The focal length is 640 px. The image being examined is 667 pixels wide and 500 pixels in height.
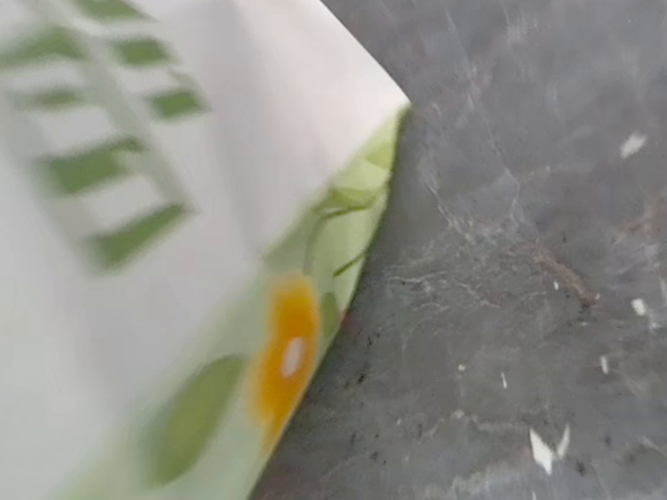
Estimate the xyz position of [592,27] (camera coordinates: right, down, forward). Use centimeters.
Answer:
(7.1, -5.8, 16.2)

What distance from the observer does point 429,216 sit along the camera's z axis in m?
0.20

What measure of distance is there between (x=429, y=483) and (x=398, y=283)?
0.06 meters

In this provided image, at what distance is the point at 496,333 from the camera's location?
0.564 feet

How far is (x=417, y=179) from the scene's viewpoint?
0.20 metres

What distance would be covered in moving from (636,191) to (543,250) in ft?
0.10

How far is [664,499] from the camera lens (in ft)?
0.43

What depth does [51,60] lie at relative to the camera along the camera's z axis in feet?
0.40

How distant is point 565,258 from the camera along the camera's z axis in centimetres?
15.8

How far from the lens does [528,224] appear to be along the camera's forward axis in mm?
169

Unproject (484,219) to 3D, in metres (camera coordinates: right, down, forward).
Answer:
(0.044, -0.008, 0.180)

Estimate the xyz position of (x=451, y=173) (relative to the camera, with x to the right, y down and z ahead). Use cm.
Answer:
(3.7, -2.2, 19.3)

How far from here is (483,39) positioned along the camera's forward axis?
19.1 cm

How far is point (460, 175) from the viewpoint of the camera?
19.0 centimetres
